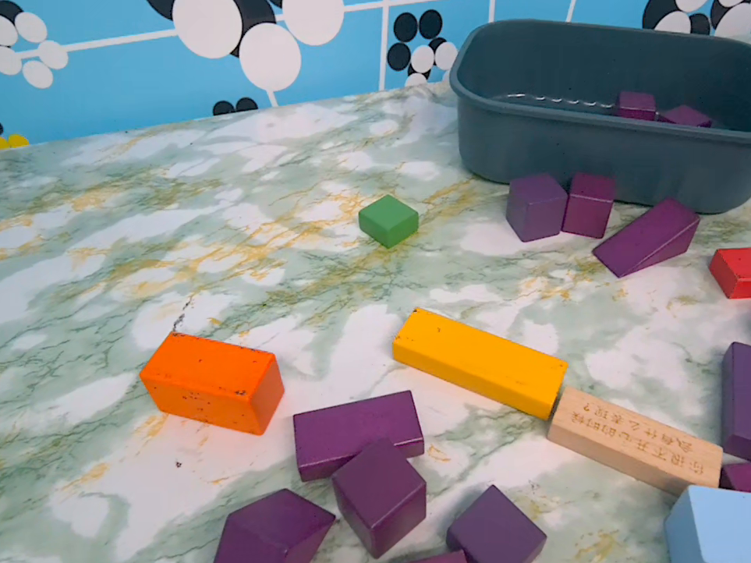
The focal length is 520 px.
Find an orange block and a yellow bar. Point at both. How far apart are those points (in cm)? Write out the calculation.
Orange block: pixel (215, 383), depth ≈ 25.1 cm
Yellow bar: pixel (475, 359), depth ≈ 27.9 cm
Difference across the image ≈ 12.8 cm
Depth difference = 27.9 - 25.1 = 2.8 cm
Total distance = sqrt(difference across the image^2 + depth difference^2) = sqrt(12.8^2 + 2.8^2) = 13.1 cm
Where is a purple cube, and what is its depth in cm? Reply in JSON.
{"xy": [272, 535], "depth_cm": 20.5}
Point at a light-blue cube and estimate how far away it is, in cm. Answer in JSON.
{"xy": [720, 529], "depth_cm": 20.4}
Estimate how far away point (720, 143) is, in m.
0.336
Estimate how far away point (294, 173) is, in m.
0.425
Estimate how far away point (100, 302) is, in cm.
33.0
